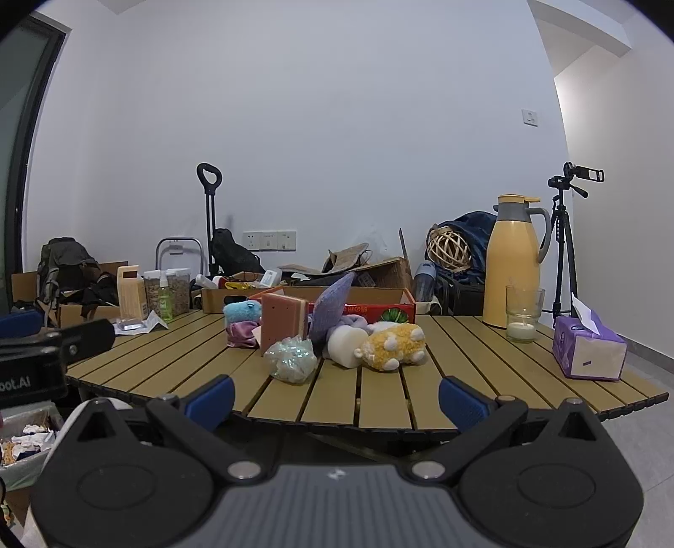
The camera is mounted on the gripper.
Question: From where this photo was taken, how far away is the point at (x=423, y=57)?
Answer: 1.163 meters

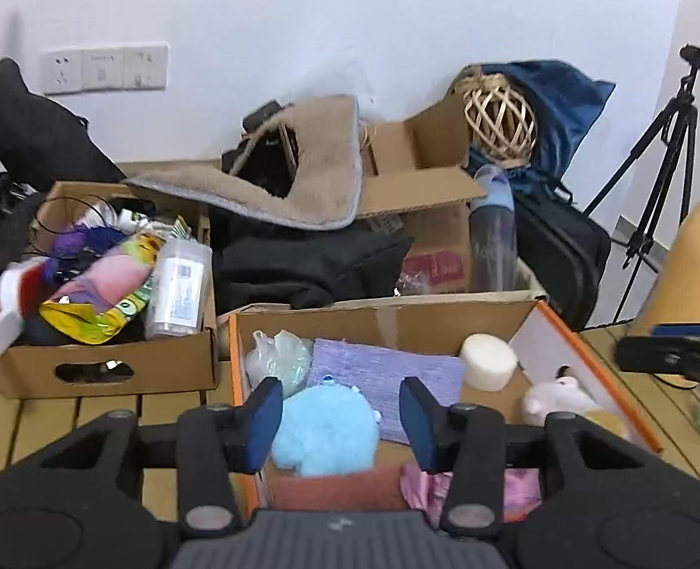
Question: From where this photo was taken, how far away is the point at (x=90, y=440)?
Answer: 0.081 meters

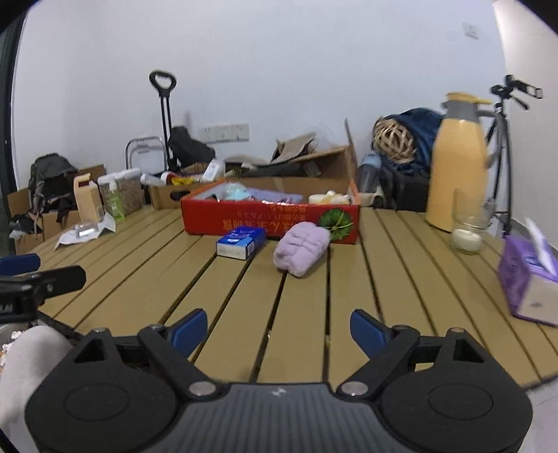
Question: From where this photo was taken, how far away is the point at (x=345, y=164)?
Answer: 0.771 meters

